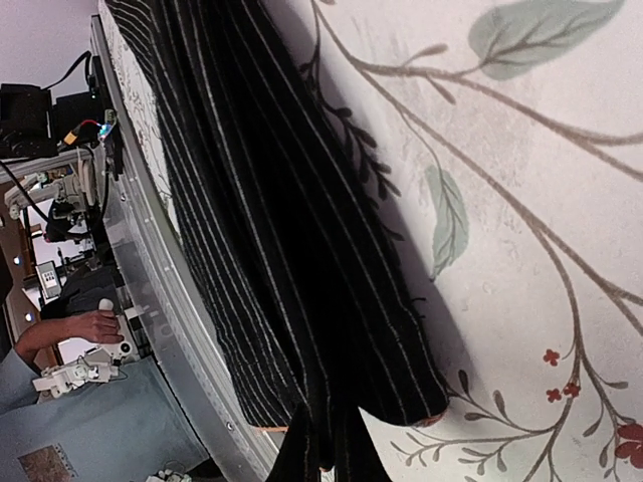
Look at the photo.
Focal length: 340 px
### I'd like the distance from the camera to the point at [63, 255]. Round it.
3.03m.

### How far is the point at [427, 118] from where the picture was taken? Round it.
0.07m.

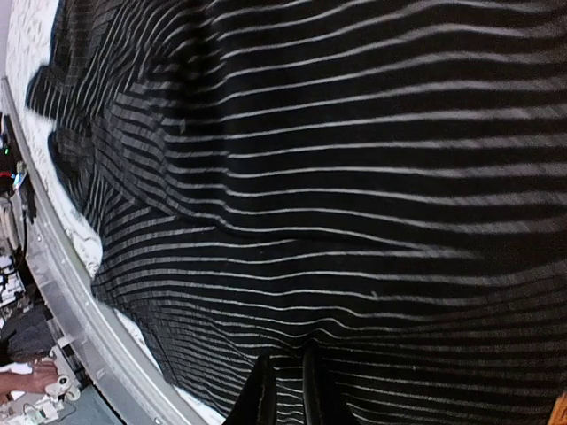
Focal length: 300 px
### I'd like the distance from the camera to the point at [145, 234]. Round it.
0.13m.

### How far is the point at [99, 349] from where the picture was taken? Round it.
0.29m.

